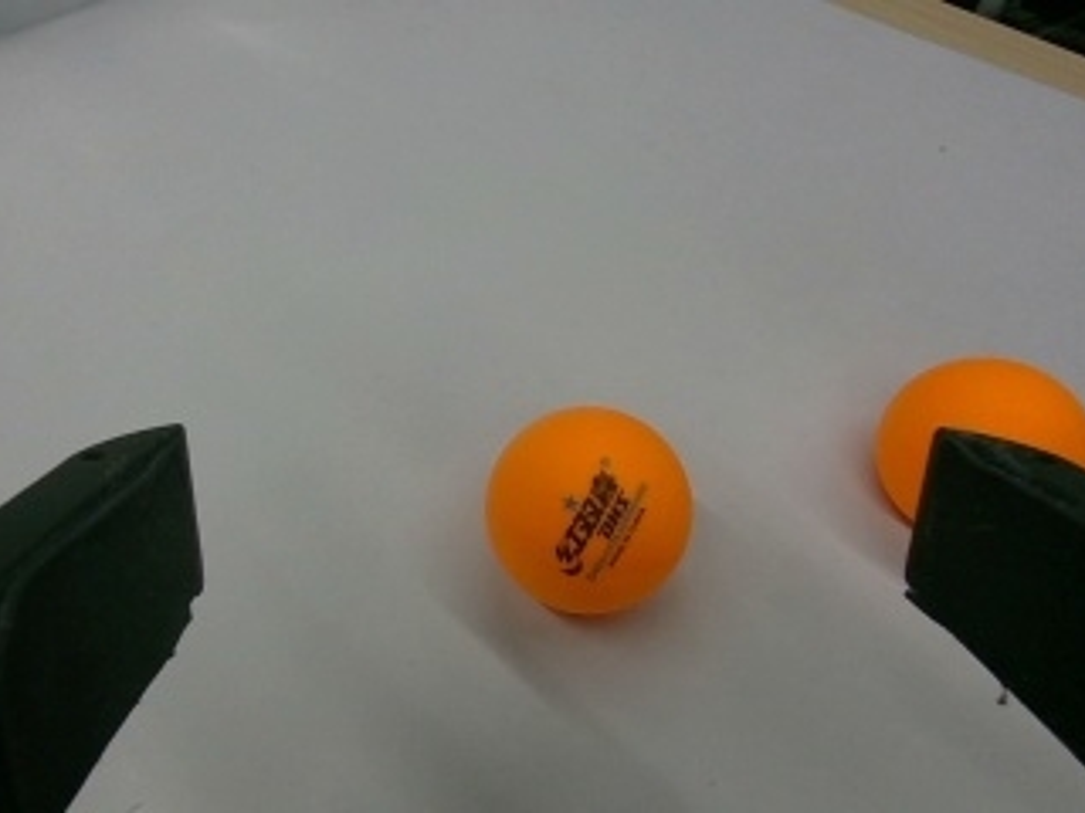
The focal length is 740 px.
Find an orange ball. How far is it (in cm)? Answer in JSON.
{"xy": [588, 489], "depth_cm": 12.6}
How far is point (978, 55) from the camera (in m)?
0.331
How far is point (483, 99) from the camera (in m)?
0.253
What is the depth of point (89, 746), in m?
0.064
